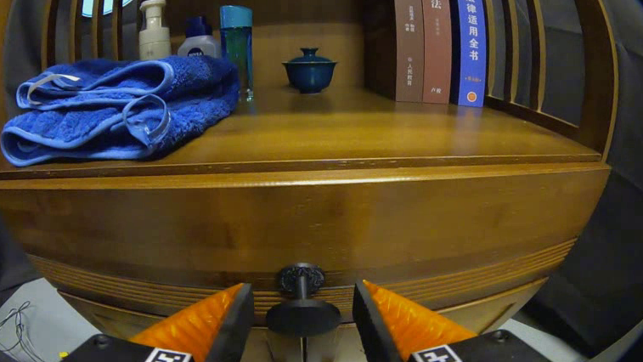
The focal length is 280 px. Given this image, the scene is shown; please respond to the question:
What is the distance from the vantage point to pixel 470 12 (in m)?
0.240

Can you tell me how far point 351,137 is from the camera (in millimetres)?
163

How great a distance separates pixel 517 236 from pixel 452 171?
81 millimetres

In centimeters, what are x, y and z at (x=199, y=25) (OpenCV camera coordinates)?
(-15.5, -23.4, 28.1)

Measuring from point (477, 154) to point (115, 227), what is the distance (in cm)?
20.4

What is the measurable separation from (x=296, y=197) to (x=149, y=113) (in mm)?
95

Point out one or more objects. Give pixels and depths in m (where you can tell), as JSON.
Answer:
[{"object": "blue lidded cup", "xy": [309, 70], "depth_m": 0.313}, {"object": "folded blue towel", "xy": [121, 108]}]

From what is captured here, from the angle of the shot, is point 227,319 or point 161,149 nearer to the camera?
point 227,319

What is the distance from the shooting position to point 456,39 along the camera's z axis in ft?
0.870

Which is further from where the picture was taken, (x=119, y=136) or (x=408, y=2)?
(x=408, y=2)

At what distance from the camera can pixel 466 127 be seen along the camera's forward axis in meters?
0.196

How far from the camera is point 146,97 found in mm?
116

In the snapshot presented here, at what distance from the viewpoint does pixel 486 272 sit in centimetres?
15.5

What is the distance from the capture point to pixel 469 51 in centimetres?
26.7

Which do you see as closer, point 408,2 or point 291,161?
point 291,161

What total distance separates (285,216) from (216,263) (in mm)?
50

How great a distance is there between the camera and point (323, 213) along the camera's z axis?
0.404ft

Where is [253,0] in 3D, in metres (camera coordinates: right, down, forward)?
(-0.104, -0.337, 0.351)
